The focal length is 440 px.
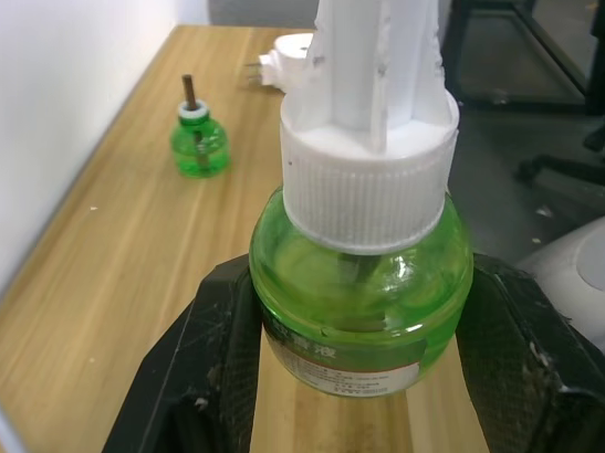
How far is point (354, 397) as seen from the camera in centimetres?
7.9

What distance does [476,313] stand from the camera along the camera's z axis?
78 mm

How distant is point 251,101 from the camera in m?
0.443

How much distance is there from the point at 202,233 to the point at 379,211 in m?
0.261

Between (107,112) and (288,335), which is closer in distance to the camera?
(288,335)

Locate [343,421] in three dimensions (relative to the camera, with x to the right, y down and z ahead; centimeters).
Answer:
(2.0, 9.7, 21.6)

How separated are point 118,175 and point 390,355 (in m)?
0.336

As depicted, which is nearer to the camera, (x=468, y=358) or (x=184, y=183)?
(x=468, y=358)

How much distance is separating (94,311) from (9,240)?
79mm

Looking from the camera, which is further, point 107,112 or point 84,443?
point 107,112

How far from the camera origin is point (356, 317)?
6.7 centimetres

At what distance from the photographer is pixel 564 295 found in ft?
1.047

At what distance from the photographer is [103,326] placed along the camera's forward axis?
257 mm

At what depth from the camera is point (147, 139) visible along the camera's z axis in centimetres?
39.2

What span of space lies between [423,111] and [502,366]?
0.136ft

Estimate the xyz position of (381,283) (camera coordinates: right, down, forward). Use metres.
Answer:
(0.012, 0.009, 0.067)

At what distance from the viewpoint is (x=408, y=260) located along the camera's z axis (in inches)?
2.64
